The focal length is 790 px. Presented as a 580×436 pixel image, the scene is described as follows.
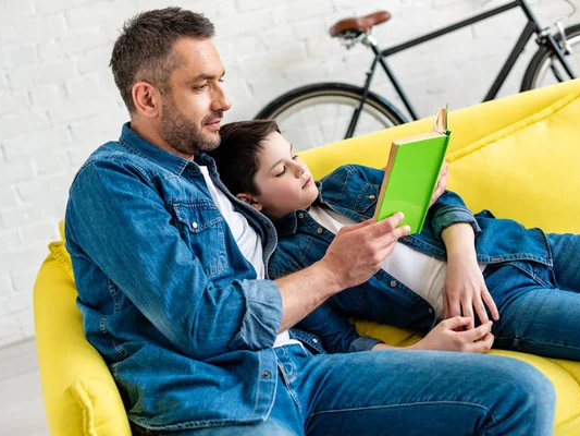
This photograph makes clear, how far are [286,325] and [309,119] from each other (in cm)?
229

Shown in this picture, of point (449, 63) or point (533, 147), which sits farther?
point (449, 63)

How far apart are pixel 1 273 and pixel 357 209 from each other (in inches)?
88.8

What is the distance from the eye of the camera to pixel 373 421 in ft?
4.46

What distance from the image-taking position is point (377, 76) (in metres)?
3.73

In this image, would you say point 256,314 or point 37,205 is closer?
point 256,314

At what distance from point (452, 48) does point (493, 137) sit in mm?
1907

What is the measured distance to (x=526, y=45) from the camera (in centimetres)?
364

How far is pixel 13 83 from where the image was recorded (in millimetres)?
3397

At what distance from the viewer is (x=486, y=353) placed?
1521 mm

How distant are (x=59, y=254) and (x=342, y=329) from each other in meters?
0.71

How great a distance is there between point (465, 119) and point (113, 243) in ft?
3.65

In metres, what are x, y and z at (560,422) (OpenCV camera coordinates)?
(0.49, 0.37, 1.44)

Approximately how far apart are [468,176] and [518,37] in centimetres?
208

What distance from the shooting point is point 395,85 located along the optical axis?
11.5ft

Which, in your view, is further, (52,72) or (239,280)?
(52,72)

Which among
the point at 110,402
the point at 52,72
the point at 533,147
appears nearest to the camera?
the point at 110,402

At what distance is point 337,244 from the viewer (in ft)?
4.88

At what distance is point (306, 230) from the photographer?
5.73 ft

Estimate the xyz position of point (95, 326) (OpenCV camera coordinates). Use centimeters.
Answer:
(-37, 20, 148)

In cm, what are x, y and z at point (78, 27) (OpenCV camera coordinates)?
(-92, -82, 341)

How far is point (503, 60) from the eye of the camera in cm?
386

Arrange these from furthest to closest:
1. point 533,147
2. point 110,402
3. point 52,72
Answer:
1. point 52,72
2. point 533,147
3. point 110,402
